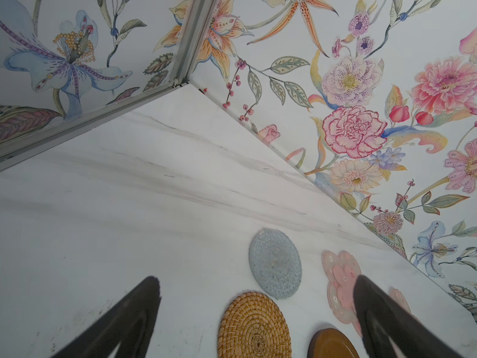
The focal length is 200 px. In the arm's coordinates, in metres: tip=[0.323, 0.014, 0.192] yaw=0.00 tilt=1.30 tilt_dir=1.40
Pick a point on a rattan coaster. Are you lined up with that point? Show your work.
Rattan coaster: at (252, 332)
Spot straight below the gripper: (158, 345)
Offset right in the image ≈ 0.110 m
Offset up in the image ≈ 0.018 m
Image right, in the arm's axes = (cos(yaw), sin(yaw)) = (cos(0.00), sin(0.00)) = (1.000, 0.000)
Image up, in the arm's axes = (-sin(yaw), cos(yaw)) = (0.000, 1.000)
Move = offset right · image right + offset up · image up = 0.110 · (1.000, 0.000) + 0.018 · (0.000, 1.000) = (0.110, 0.018) m
Target = tip + move = (0.323, 0.014) + (0.110, 0.018) = (0.433, 0.032) m
Length of the move = √(0.110² + 0.018²) = 0.111 m
Lined up (within 0.02 m)? 0.111 ≥ 0.02, so no
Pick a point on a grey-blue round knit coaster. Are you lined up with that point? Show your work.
Grey-blue round knit coaster: at (274, 255)
Spot straight below the gripper: (158, 345)
Offset right in the image ≈ 0.154 m
Offset up in the image ≈ 0.122 m
Image right, in the arm's axes = (cos(yaw), sin(yaw)) = (cos(0.00), sin(0.00)) = (1.000, 0.000)
Image up, in the arm's axes = (-sin(yaw), cos(yaw)) = (0.000, 1.000)
Move = offset right · image right + offset up · image up = 0.154 · (1.000, 0.000) + 0.122 · (0.000, 1.000) = (0.154, 0.122) m
Target = tip + move = (0.323, 0.014) + (0.154, 0.122) = (0.477, 0.136) m
Length of the move = √(0.154² + 0.122²) = 0.196 m
Lined up (within 0.02 m)? 0.196 ≥ 0.02, so no
